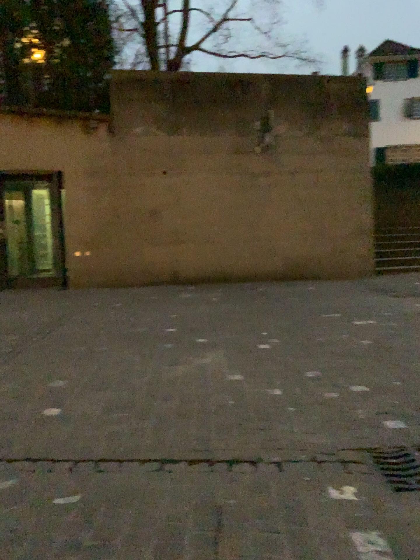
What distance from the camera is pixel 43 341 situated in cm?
434

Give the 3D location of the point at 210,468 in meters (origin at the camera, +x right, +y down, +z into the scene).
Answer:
(0.00, 0.88, 2.12)

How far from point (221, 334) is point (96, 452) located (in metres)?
2.37

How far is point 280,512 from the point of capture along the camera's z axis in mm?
1763

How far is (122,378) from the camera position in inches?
131

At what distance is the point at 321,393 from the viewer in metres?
3.01

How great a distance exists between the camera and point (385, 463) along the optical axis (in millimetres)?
2150

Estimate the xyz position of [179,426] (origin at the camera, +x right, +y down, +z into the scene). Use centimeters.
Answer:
(-16, 84, 257)

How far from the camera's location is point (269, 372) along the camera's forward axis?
345 cm

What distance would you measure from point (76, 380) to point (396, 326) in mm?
3082

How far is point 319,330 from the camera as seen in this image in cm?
457

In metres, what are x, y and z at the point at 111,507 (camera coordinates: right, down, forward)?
(-0.38, 0.90, 1.81)

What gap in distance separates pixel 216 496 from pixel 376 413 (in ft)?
4.08

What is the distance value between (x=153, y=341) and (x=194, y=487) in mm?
2427

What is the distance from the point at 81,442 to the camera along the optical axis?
2391 mm

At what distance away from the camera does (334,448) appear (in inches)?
90.8

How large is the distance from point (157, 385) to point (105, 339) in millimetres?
1344

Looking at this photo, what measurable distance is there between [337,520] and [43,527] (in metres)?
1.06
